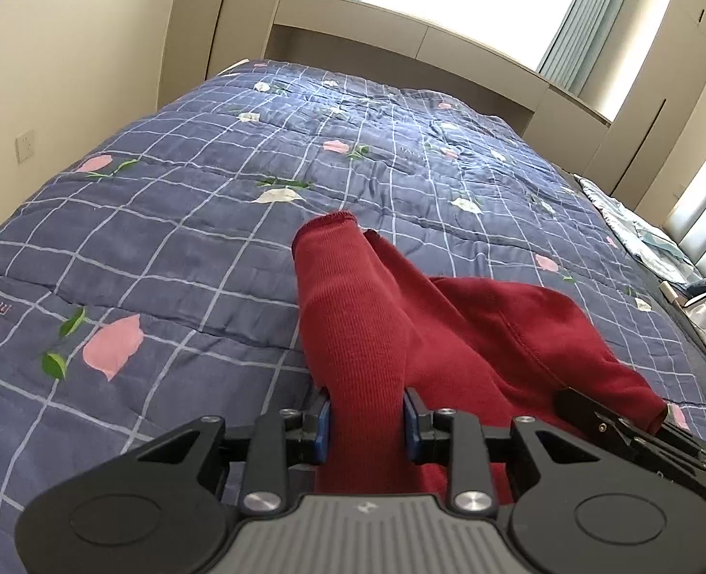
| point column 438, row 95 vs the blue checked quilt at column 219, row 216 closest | blue checked quilt at column 219, row 216 |
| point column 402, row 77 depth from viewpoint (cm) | 162 |
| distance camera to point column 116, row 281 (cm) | 23 |
